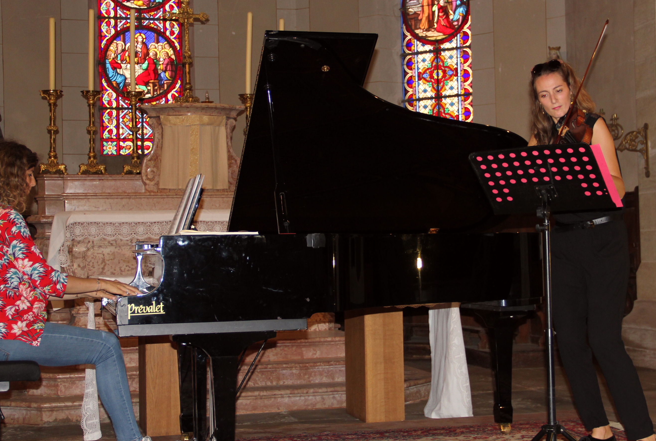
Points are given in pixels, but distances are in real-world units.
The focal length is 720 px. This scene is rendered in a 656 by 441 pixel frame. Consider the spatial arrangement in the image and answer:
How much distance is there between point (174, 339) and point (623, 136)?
5173 mm

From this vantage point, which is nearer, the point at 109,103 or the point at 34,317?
the point at 34,317

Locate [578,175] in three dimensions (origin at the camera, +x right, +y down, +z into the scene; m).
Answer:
(0.83, -0.15, 2.37)

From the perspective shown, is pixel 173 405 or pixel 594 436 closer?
pixel 594 436

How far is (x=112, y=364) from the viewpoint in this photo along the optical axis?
285 centimetres

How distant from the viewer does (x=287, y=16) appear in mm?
8443

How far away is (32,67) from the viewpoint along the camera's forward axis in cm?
774

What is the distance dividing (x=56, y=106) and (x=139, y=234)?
1093mm

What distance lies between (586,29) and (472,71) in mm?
1333

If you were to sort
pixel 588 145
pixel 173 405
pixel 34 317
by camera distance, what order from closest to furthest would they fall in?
pixel 588 145
pixel 34 317
pixel 173 405

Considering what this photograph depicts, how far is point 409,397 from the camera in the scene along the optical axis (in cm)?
470

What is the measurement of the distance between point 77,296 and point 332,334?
1.80 meters

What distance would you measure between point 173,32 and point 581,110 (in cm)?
667

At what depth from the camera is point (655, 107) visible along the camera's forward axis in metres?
6.00

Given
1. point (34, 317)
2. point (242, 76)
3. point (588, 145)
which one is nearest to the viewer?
point (588, 145)

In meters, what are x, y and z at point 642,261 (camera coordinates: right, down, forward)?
(2.70, 0.35, 6.18)

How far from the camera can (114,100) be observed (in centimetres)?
839

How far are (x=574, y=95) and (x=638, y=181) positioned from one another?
12.9 ft

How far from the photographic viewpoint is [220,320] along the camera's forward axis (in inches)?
104

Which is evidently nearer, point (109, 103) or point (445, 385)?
point (445, 385)

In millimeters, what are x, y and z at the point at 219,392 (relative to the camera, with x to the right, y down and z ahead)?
(-410, 649, 2695)

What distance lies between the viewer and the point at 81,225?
435 cm

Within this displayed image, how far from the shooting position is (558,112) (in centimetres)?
291
